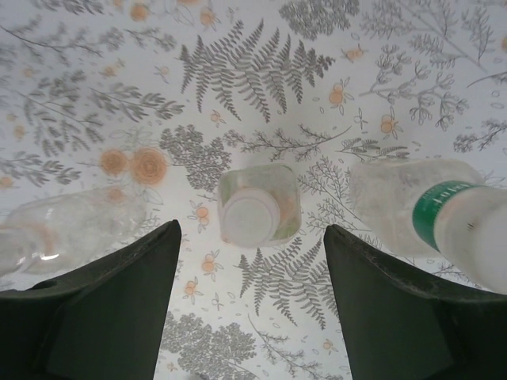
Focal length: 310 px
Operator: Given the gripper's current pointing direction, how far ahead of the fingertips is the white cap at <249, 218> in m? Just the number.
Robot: 0.017
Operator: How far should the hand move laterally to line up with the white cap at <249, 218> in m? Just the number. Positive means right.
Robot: -0.001
